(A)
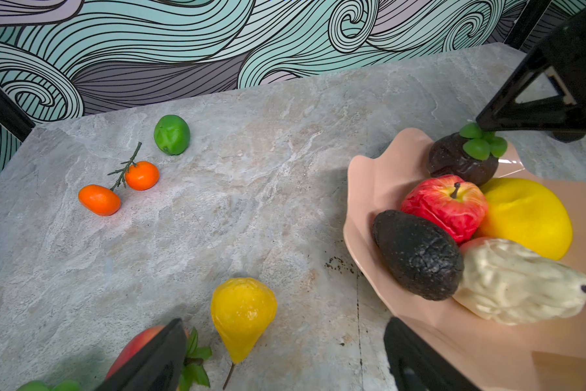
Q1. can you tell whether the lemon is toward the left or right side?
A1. right

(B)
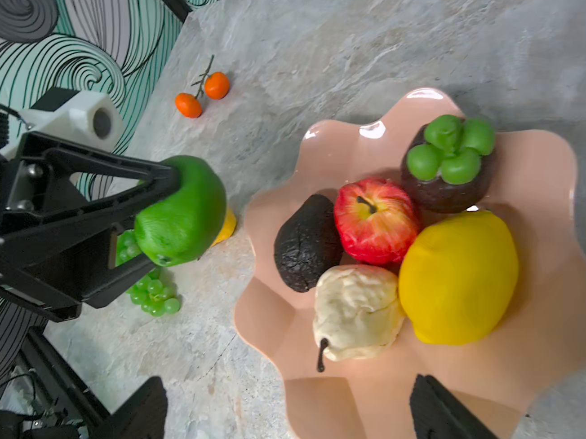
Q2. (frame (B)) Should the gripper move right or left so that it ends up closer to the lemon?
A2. right

